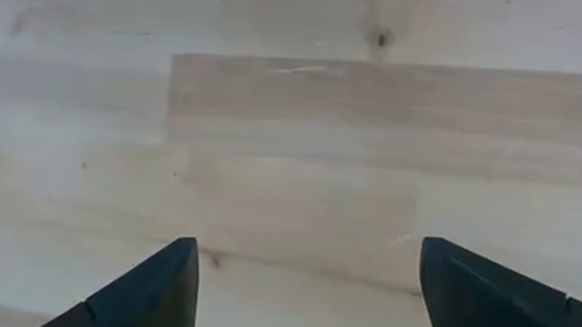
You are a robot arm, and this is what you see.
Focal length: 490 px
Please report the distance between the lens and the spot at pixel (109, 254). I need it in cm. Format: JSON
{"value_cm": 23.1}

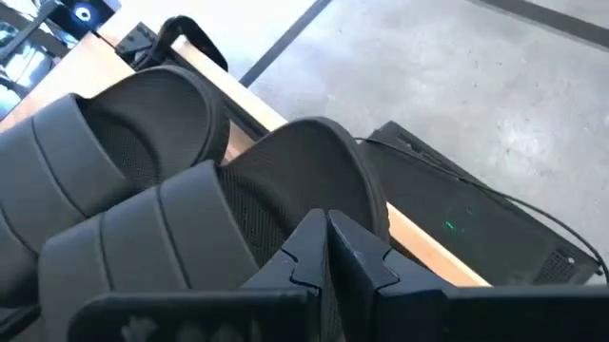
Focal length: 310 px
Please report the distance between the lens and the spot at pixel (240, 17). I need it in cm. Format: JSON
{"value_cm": 163.7}

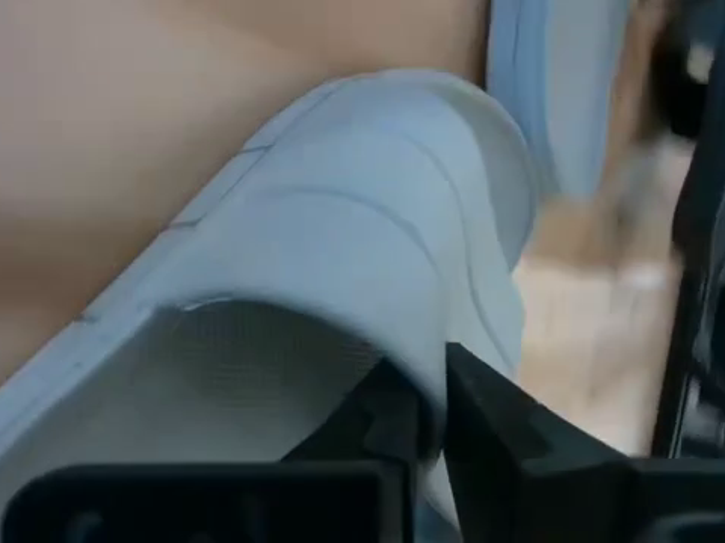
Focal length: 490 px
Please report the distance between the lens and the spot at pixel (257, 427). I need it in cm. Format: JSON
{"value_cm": 13.0}

